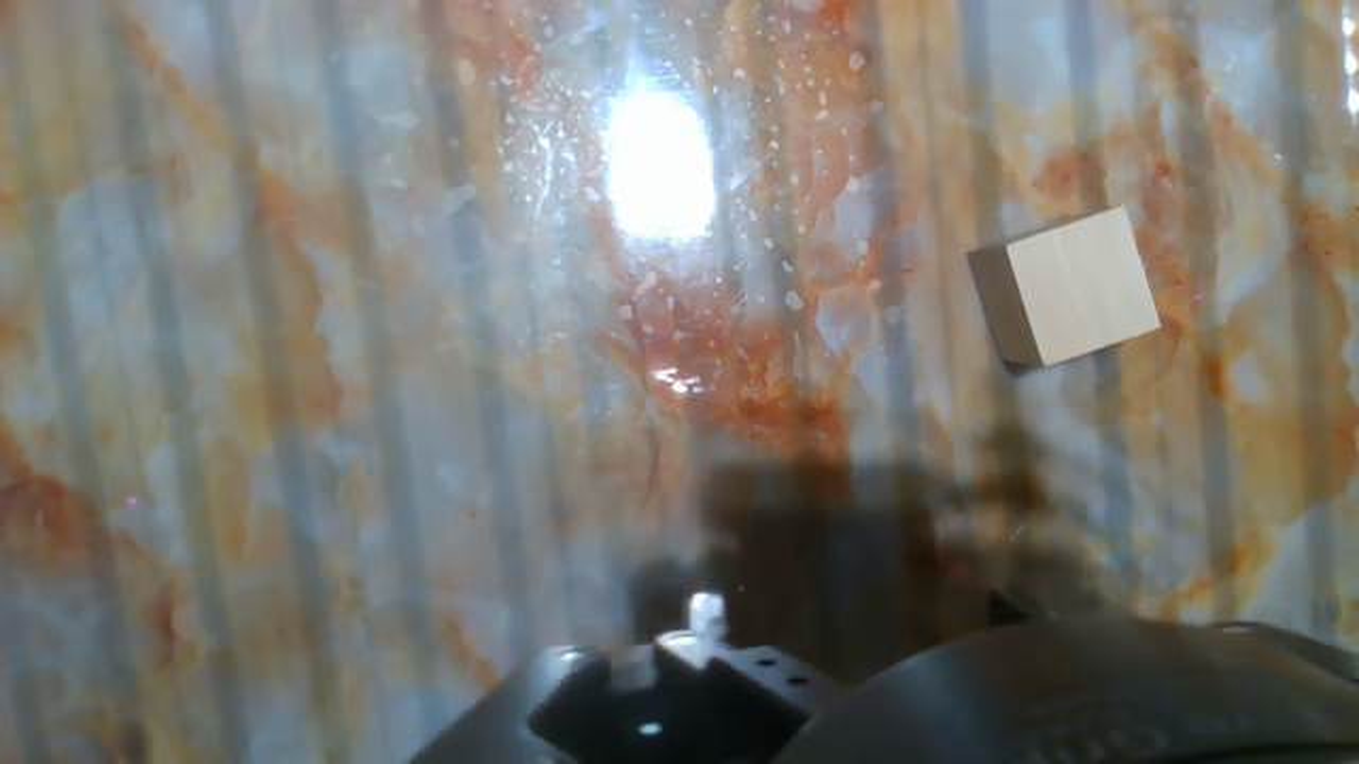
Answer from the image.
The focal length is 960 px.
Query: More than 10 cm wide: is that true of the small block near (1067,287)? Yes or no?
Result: no
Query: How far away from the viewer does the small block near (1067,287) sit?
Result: 37.4 cm
